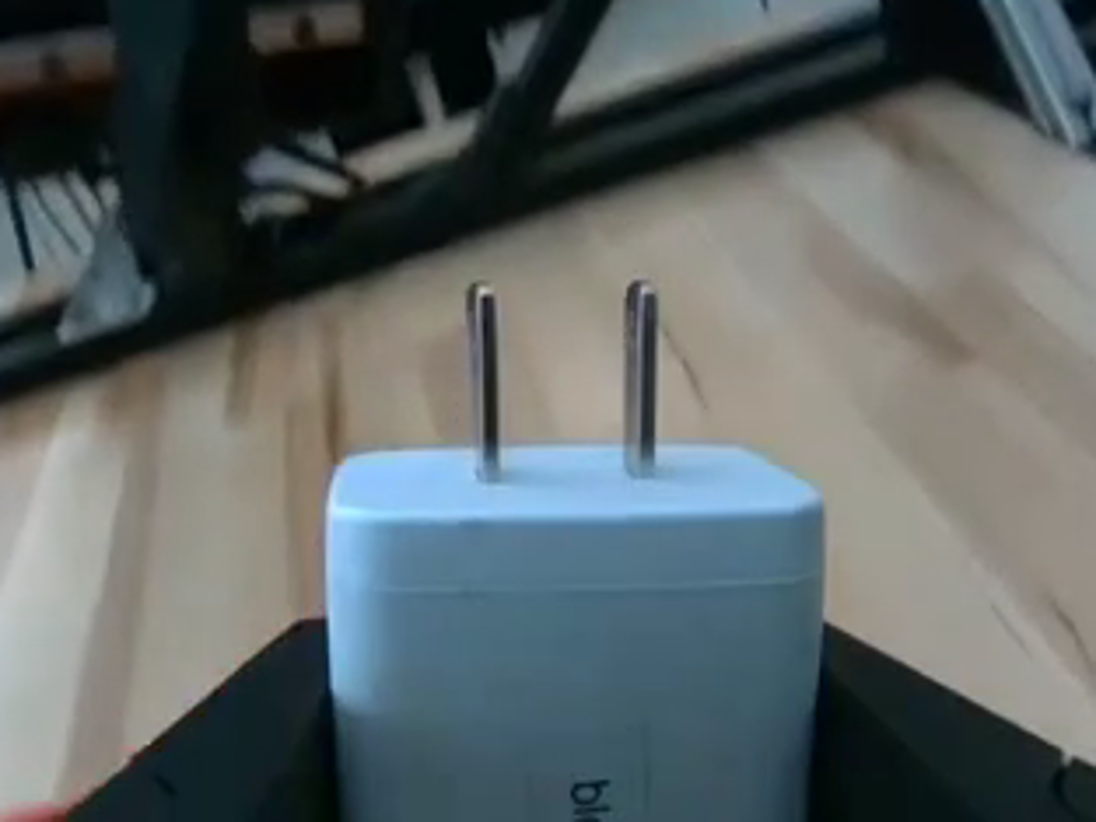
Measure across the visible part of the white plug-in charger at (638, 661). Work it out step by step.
Physical size ≈ 3.4 cm
Opposite edges: (330, 661), (817, 661)
Size in pixels = 817 - 330 = 487 px
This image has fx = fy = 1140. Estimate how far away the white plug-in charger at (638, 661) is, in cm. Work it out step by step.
Distance = focal length · physical size / size in pixels = 1140 · 3.4 / 487 = 8.0 cm
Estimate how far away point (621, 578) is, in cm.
7.7
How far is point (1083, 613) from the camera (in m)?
0.26
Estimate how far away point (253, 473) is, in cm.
43.4
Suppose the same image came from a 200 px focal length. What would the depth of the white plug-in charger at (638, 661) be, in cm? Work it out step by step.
Distance = focal length · physical size / size in pixels = 200 · 3.4 / 487 = 1.4 cm
